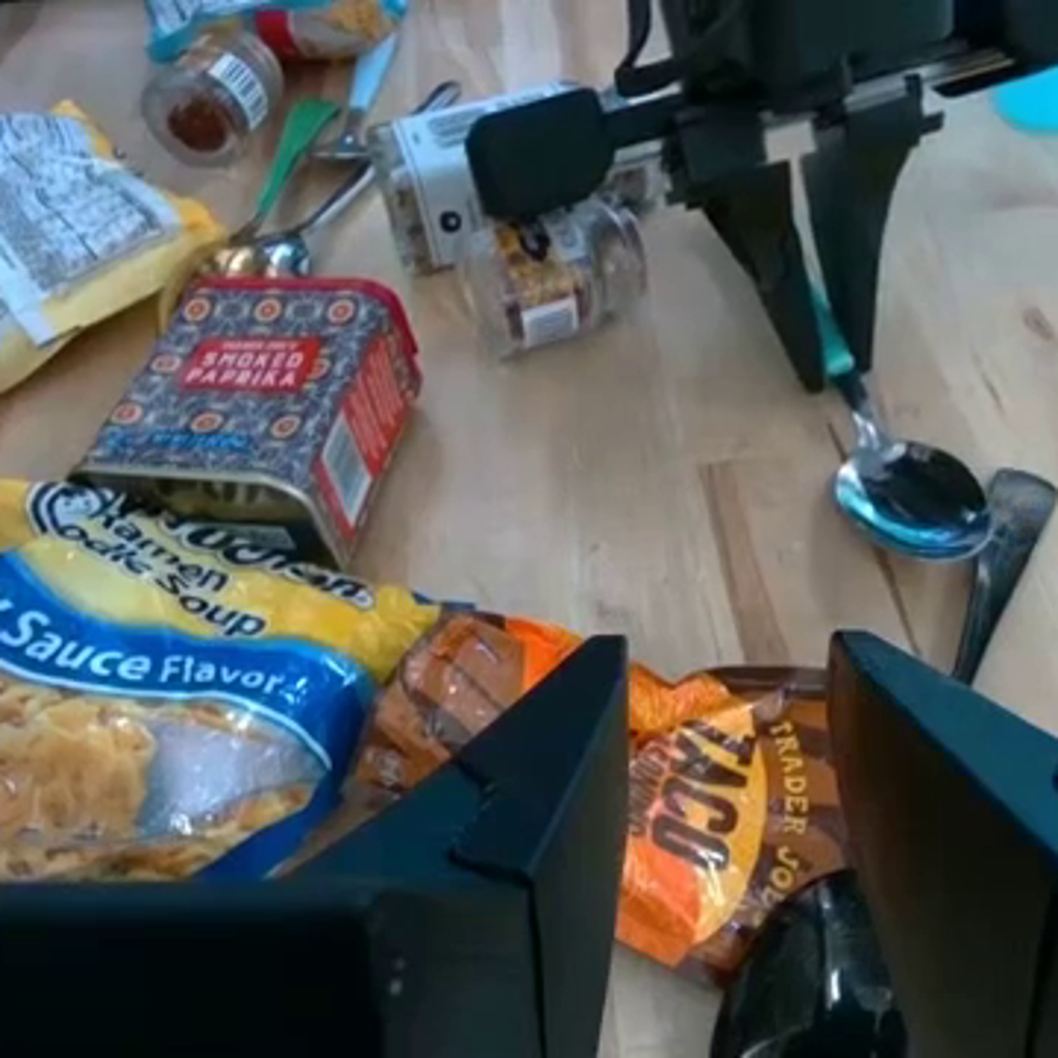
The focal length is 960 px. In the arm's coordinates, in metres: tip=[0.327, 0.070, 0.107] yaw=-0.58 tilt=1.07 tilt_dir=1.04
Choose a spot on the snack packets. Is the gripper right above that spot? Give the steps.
Snack packets: pixel (697, 830)
Spot straight below the gripper: (758, 966)
Offset right in the picture ~ -0.011 m
Offset up in the picture ~ 0.028 m
Picture right, in the arm's axes = (cos(yaw), sin(yaw)) = (cos(-0.58), sin(-0.58)) = (0.836, -0.548)
Picture up, in the arm's axes = (-sin(yaw), cos(yaw)) = (0.548, 0.836)
Move = offset right * picture right + offset up * picture up = -0.011 * (0.836, -0.548) + 0.028 * (0.548, 0.836) = (0.006, 0.029) m
Target = tip + move = (0.327, 0.070) + (0.006, 0.029) = (0.333, 0.099) m
Length of the move = sqrt(0.006**2 + 0.029**2) = 0.030 m
Lined up (within 0.02 m)? 0.030 >= 0.02, so no
